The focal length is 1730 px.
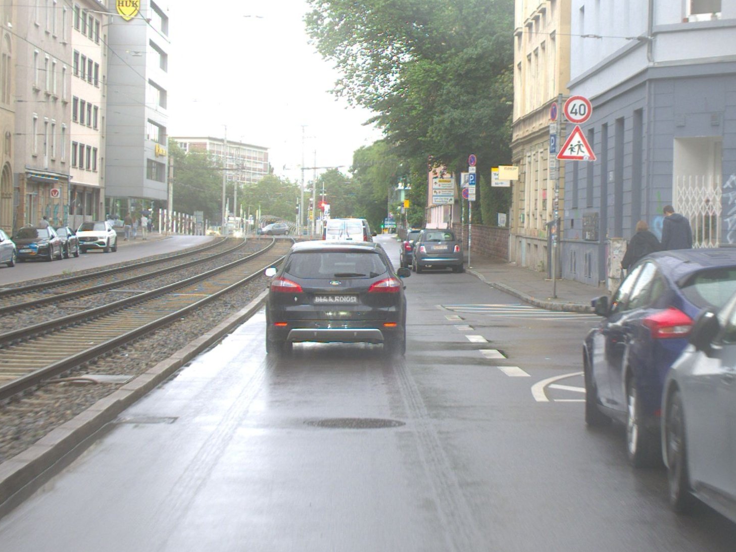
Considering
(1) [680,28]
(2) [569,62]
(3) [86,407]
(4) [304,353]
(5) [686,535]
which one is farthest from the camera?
(2) [569,62]

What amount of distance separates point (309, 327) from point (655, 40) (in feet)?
58.0

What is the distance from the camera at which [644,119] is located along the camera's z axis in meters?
37.4

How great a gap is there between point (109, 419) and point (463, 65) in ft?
195

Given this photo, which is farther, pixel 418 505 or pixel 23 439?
pixel 23 439

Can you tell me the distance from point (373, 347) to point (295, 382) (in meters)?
1.28

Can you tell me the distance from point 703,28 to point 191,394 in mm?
19582

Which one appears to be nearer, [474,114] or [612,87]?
[612,87]

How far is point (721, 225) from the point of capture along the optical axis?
34467mm

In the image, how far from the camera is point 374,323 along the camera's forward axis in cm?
2111

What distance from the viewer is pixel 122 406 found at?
14823mm

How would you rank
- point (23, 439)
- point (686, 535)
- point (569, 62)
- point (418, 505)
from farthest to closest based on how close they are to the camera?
point (569, 62) > point (23, 439) > point (418, 505) > point (686, 535)

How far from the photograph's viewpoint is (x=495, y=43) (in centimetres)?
6752

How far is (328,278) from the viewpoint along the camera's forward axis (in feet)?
69.2

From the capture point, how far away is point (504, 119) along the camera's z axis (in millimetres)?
66439

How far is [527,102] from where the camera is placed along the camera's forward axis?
65.8 metres

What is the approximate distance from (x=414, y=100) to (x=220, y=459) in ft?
214

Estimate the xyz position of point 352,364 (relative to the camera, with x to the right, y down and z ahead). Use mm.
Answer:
(-196, 1078, 21324)

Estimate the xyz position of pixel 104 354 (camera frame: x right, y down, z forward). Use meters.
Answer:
(-3.39, 1.01, 22.34)

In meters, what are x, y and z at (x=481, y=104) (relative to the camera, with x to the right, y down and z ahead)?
(4.39, -6.60, 67.10)

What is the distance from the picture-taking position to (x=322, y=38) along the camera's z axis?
77336 mm

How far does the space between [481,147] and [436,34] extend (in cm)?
952

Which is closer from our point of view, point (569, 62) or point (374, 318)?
point (374, 318)
